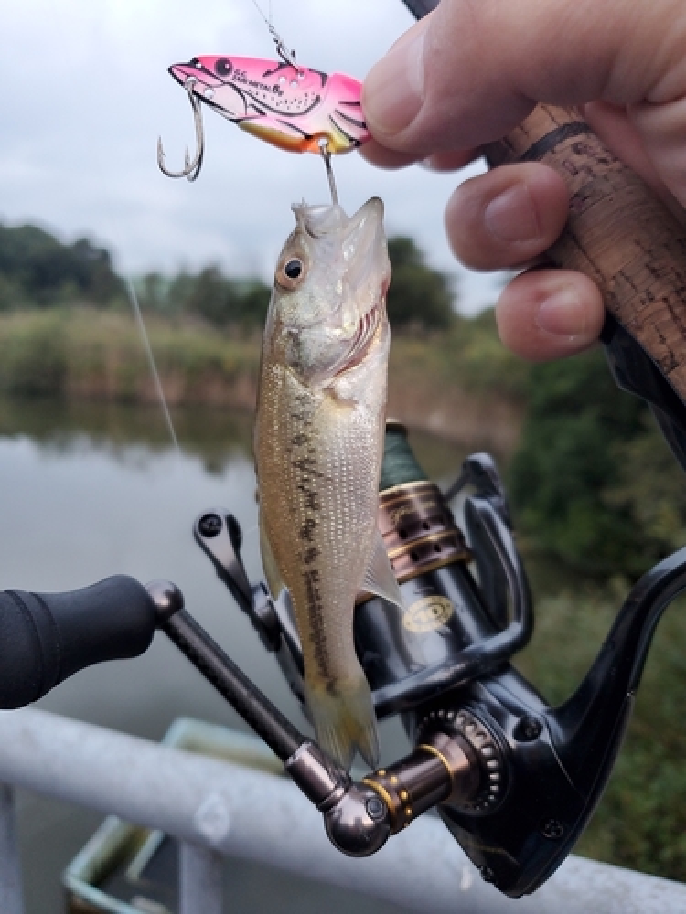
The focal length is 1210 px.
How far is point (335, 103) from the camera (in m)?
0.27
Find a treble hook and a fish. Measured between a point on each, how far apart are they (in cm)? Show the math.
Treble hook: pixel (200, 139), depth ~ 24.4 cm
Fish: pixel (326, 456), depth ~ 25.9 cm
Offset across the image ~ 6.9 cm
Depth offset = 25.9 - 24.4 = 1.5 cm
Total distance = sqrt(offset across the image**2 + depth offset**2) = sqrt(6.9**2 + 1.5**2) = 7.1 cm
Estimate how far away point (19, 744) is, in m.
0.33
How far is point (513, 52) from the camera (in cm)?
26.1
